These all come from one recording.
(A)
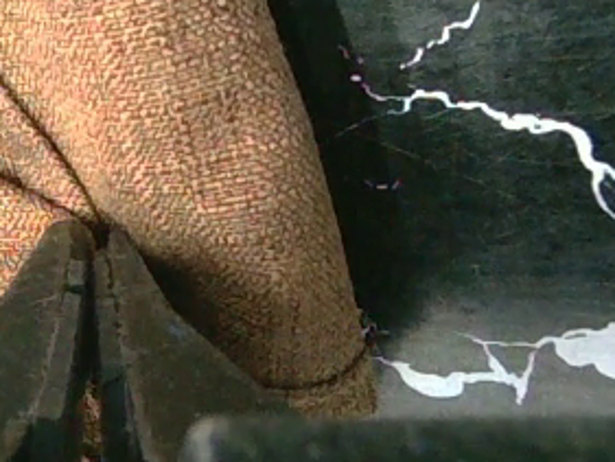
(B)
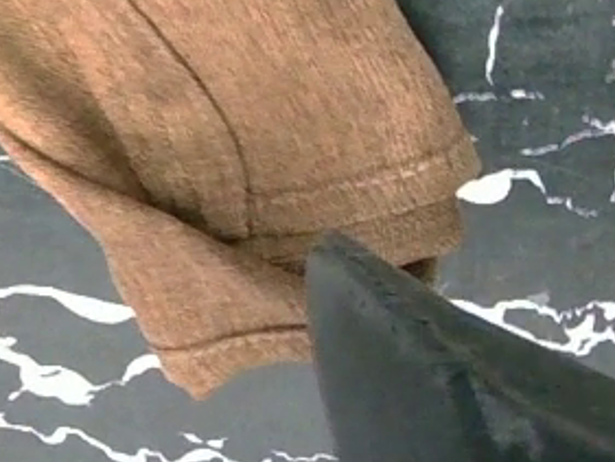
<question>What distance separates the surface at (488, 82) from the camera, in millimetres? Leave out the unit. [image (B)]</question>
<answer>211</answer>
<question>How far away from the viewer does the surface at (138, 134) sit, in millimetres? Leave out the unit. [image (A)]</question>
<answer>117</answer>
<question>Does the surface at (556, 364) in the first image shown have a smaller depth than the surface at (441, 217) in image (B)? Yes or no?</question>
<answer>Yes.</answer>
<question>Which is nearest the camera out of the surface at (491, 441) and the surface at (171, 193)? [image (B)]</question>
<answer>surface at (491, 441)</answer>
